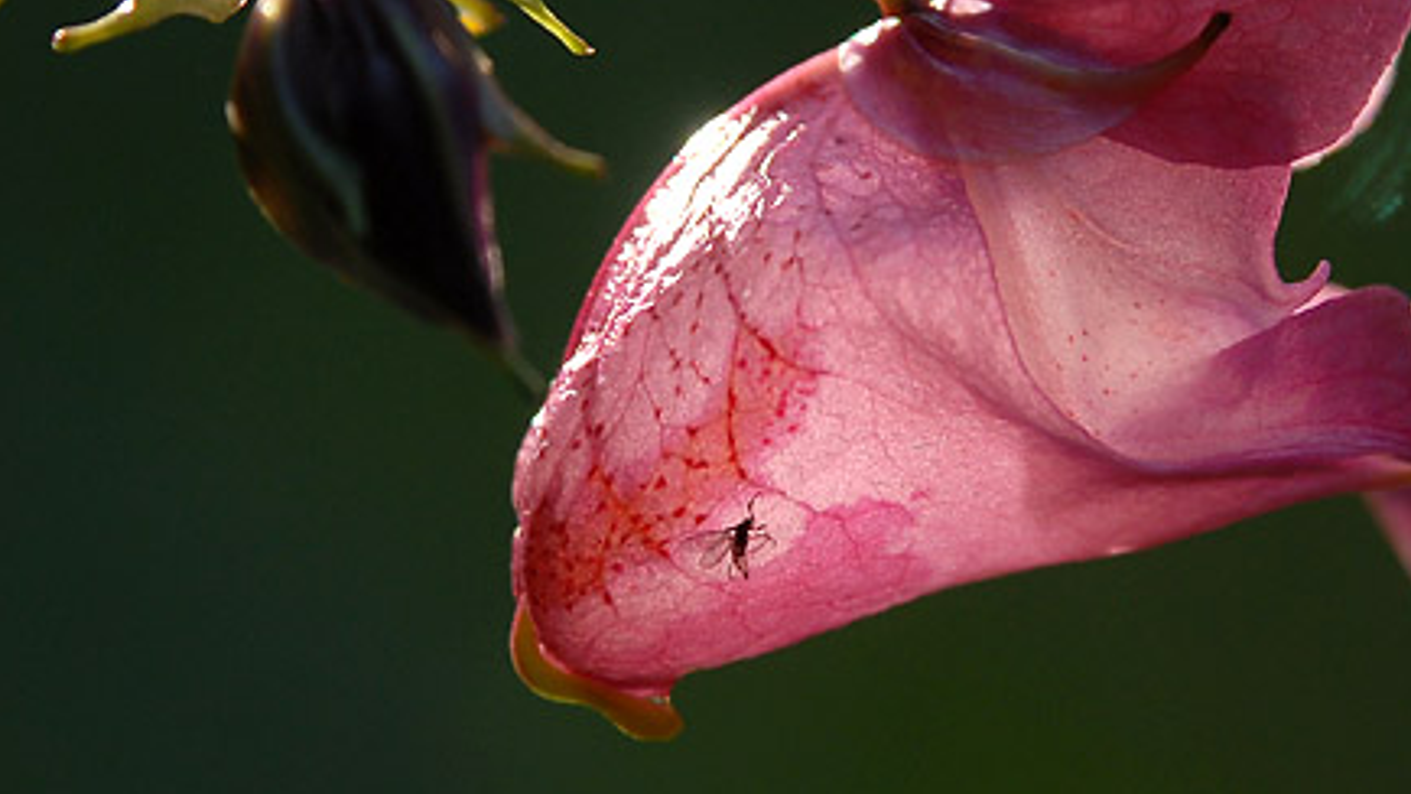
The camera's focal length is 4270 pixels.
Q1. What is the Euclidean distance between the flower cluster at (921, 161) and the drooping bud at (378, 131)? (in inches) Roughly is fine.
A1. 1 inch

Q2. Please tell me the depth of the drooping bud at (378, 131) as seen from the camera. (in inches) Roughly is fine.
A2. 4 inches

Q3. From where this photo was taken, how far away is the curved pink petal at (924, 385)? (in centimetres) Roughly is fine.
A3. 12 centimetres

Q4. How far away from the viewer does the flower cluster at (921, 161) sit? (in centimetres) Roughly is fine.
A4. 12 centimetres

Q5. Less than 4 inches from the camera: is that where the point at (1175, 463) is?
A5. No

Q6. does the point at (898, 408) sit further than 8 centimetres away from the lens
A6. Yes

